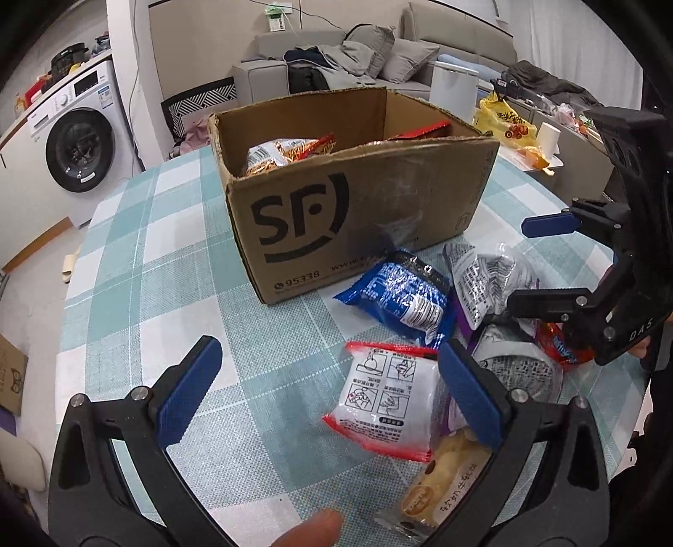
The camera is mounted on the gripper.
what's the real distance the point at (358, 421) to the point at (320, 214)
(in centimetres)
13.4

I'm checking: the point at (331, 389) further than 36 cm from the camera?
nope

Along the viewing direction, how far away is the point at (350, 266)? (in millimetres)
225

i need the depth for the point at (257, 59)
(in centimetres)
151.1

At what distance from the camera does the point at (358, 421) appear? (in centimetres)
13.6

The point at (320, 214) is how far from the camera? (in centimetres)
16.8

